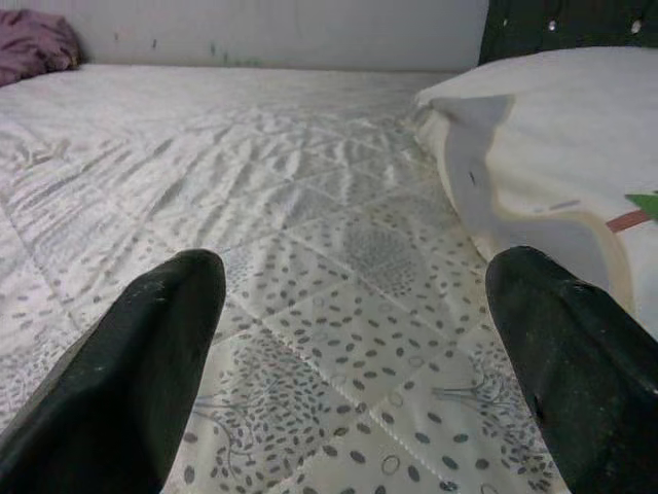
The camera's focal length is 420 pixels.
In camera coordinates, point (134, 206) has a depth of 46.2 centimeters.
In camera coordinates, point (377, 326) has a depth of 30.4 centimeters.
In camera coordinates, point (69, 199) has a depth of 47.6 centimeters.
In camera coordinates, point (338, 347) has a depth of 28.4 centimeters.
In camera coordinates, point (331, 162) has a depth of 59.9 centimeters.
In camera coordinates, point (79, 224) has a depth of 42.4 centimeters.
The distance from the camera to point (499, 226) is 31.4 centimeters.
